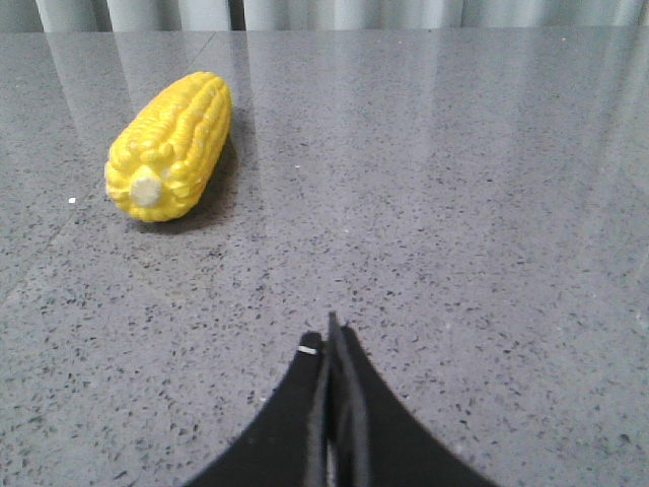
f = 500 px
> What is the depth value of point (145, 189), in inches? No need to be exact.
Roughly 9 inches.
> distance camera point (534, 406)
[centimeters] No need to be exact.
Roughly 17 centimeters.
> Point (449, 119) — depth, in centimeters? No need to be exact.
Roughly 38 centimeters.
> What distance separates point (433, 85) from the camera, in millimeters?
Roughly 455 millimeters.
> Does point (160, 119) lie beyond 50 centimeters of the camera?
Nope.
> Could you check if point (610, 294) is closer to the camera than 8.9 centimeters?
Nope.
